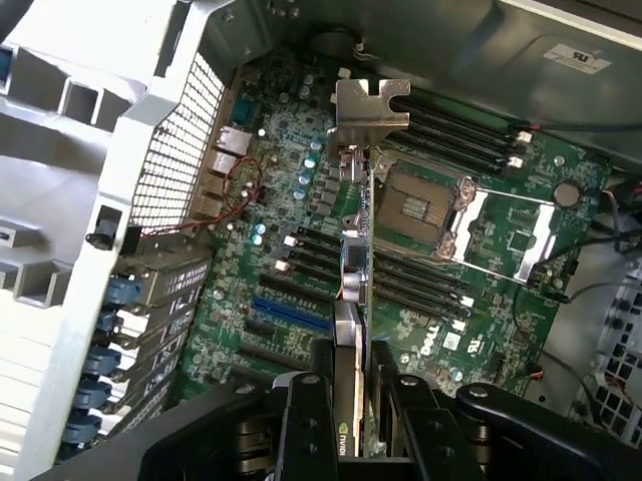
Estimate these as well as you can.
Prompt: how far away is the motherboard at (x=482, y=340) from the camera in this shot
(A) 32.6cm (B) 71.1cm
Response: (A) 32.6cm

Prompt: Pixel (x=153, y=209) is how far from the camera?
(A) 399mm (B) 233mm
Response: (B) 233mm

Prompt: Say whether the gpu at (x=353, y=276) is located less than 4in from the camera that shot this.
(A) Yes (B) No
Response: (B) No

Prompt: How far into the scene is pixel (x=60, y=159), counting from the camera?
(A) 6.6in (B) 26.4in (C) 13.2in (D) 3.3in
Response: (C) 13.2in

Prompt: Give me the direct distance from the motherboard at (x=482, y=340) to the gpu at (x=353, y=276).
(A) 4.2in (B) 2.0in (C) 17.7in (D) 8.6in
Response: (D) 8.6in

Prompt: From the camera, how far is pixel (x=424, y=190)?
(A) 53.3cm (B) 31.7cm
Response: (B) 31.7cm

